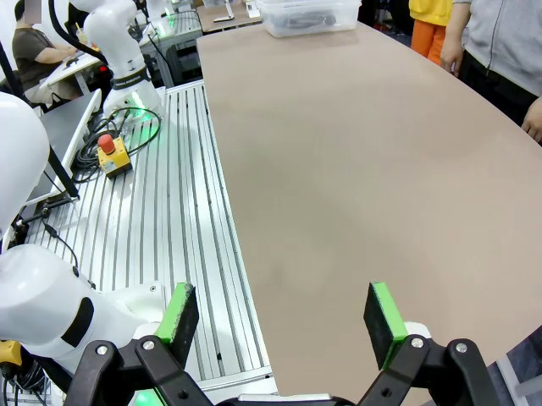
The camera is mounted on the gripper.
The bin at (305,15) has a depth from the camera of 80.4 cm.
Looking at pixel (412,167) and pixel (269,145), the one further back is pixel (269,145).
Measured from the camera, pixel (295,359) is 26.7 cm away.
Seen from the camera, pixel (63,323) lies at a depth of 24.4 cm.
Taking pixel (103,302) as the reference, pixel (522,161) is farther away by 7.0 cm.
